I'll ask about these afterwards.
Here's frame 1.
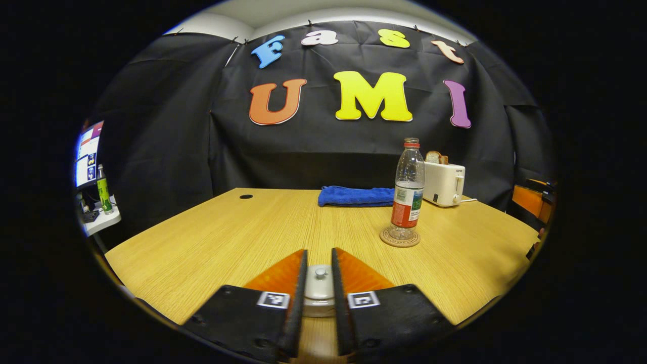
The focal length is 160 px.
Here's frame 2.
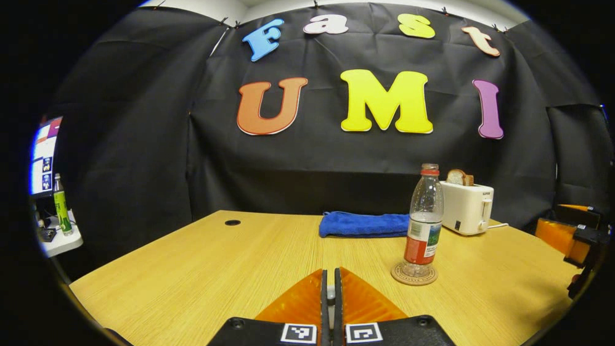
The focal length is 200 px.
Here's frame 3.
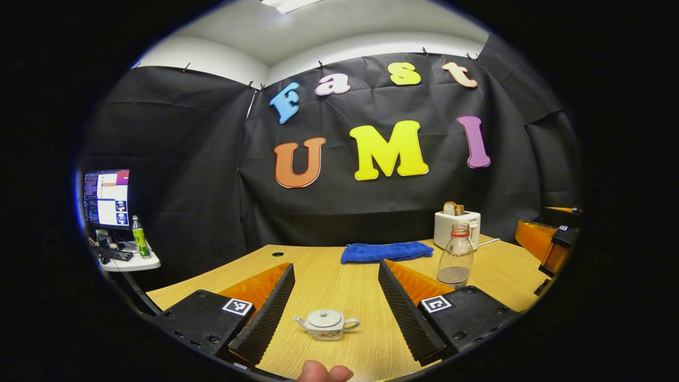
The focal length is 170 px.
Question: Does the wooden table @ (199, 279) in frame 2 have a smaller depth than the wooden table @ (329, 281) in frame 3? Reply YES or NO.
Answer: YES

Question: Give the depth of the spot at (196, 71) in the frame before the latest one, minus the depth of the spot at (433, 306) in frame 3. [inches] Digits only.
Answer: 29.2

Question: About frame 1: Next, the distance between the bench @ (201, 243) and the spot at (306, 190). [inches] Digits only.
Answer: 20.3

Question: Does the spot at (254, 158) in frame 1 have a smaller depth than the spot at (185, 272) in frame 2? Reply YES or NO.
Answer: NO

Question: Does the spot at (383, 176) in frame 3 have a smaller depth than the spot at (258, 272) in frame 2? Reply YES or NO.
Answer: NO

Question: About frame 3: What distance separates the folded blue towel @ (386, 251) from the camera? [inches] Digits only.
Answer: 22.7

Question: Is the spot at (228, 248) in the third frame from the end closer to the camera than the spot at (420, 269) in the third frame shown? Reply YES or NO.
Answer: YES

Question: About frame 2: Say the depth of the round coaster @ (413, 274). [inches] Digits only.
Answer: 10.2

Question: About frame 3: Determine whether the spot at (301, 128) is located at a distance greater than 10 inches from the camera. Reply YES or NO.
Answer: YES

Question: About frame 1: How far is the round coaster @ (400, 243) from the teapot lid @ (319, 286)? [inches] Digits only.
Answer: 9.4

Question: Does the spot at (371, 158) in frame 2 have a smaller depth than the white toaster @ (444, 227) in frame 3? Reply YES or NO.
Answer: NO

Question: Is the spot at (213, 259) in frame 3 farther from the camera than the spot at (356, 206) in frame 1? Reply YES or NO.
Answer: YES

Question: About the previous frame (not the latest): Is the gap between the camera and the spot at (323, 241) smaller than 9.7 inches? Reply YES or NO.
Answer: NO

